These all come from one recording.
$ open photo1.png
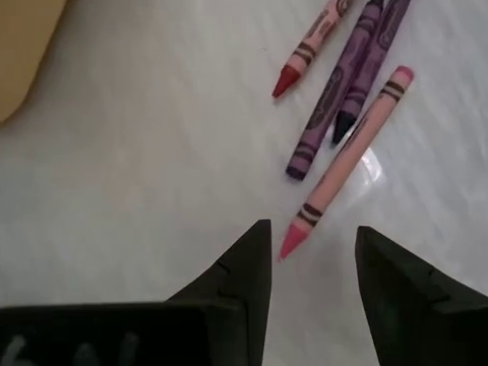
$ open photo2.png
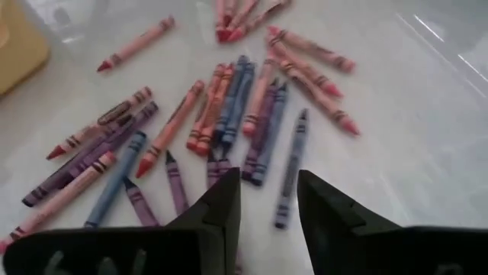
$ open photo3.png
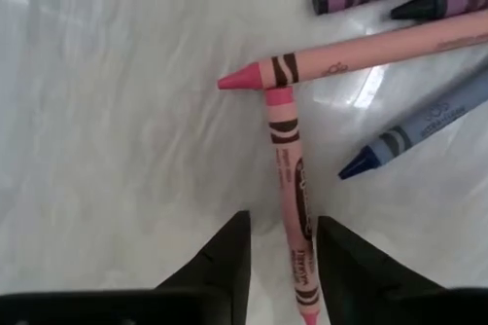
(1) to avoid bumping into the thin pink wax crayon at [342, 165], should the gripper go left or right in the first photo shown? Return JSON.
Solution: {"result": "left"}
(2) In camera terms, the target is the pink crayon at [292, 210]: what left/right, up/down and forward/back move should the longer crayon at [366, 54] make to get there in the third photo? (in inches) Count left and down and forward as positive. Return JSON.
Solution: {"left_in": 0.7, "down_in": 1.7, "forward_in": 0.5}
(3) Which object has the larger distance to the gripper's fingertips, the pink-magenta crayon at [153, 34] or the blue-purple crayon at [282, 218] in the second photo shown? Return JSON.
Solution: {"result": "pink-magenta crayon"}
